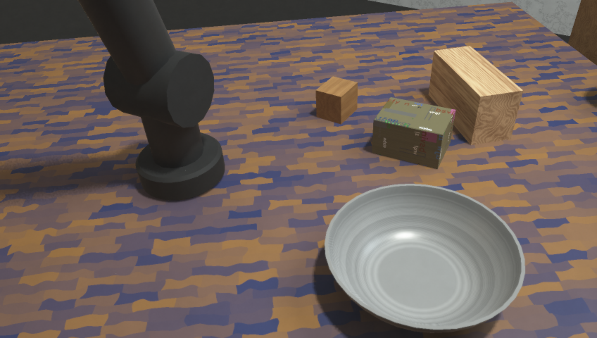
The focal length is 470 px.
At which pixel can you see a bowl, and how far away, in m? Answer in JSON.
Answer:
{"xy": [424, 258], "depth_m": 0.473}

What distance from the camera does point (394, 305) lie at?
1.411 feet

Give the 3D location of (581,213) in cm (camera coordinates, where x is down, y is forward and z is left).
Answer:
(4.8, 51.6, -30.9)

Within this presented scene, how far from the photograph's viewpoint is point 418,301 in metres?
0.433

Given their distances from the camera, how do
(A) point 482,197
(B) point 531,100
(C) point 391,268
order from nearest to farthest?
(C) point 391,268 < (A) point 482,197 < (B) point 531,100

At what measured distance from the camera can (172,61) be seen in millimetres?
485

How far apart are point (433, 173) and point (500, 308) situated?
23.6 cm

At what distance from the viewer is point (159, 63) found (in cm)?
48.1

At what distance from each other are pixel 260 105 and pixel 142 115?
24.9 cm

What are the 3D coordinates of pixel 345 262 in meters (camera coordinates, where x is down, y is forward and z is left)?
(0.089, 0.453, -0.045)

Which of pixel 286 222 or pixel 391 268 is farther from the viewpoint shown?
pixel 286 222

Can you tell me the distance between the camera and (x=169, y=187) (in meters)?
0.554

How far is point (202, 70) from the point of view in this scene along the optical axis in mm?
522

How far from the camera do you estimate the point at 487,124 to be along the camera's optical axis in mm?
611

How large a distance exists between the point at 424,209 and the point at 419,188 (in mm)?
23

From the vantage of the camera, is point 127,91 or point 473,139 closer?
point 127,91

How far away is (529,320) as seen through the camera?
1.364 ft

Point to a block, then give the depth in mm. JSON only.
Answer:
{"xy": [474, 94], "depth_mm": 595}

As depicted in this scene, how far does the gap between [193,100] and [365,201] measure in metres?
0.217

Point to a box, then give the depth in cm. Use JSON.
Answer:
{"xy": [412, 132], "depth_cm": 57.6}
